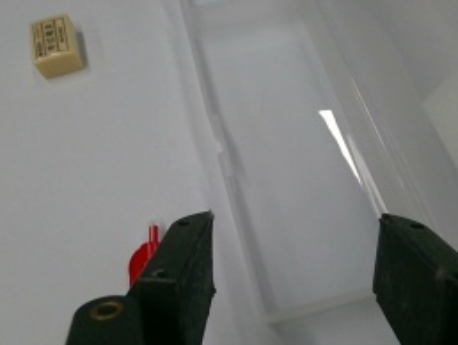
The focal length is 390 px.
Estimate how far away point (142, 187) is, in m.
0.187
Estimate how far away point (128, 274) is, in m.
0.164
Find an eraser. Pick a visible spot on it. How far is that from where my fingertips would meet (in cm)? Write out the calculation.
Where the fingertips would meet: pixel (287, 235), depth ≈ 11.2 cm
Eraser: pixel (57, 57), depth ≈ 20.9 cm
Forward = object depth − fingertip depth = 20.9 − 11.2 = 9.7 cm
Right of the fingertips ≈ -11.7 cm
Down from the fingertips ≈ -9.1 cm
Total distance = √(forward² + right² + down²) = √(9.7² + (-11.7)² + (-9.1)²) = 17.7 cm
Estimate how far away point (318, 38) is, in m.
0.221
